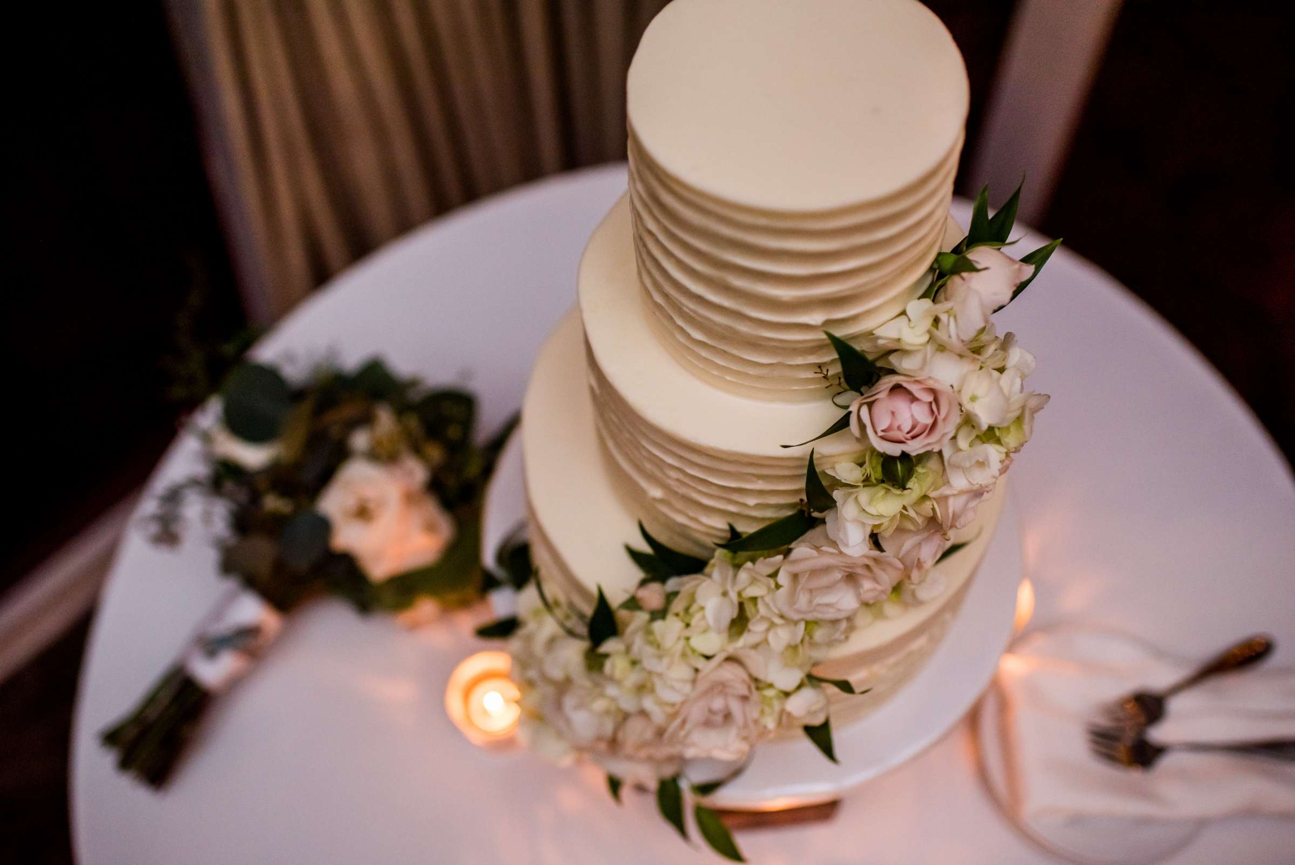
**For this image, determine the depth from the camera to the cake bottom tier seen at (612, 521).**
The cake bottom tier seen at (612, 521) has a depth from the camera of 794 millimetres.

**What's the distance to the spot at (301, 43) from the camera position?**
Along the camera's viewing axis, the spot at (301, 43) is 1215 millimetres out.

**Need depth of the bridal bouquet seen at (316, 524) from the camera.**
The bridal bouquet seen at (316, 524) has a depth from the camera of 953 millimetres.

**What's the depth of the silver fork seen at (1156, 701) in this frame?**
The silver fork seen at (1156, 701) appears at a camera distance of 914 millimetres.

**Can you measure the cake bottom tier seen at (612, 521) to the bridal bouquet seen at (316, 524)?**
Taking depth into account, the cake bottom tier seen at (612, 521) and the bridal bouquet seen at (316, 524) are 272 millimetres apart.

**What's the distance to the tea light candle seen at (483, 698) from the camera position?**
The tea light candle seen at (483, 698) has a depth from the camera of 932 millimetres.

